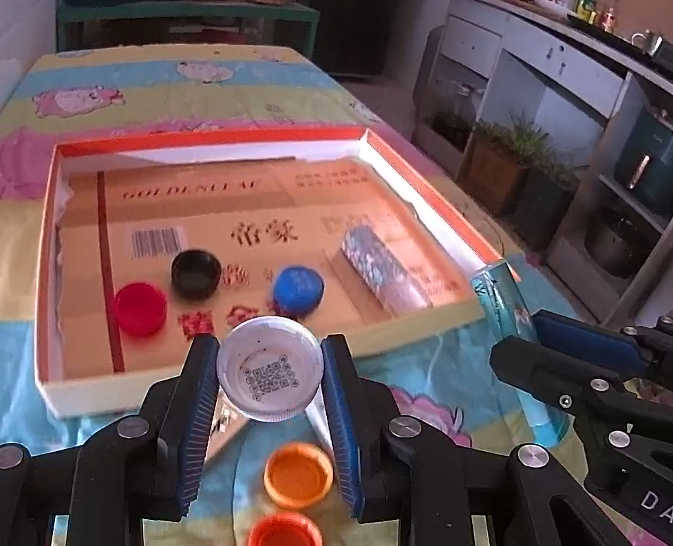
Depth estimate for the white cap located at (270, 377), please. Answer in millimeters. The camera is 116 mm from the white cap located at (270, 377).
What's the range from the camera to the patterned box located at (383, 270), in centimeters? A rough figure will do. 28 cm, roughly.
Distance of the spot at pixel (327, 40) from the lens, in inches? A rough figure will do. The spot at pixel (327, 40) sits about 85 in away.
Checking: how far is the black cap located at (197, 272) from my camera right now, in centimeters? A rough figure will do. Around 24 cm.
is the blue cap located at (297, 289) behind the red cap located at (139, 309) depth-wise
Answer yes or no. yes
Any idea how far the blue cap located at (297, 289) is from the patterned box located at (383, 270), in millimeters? Estimated: 60 mm.
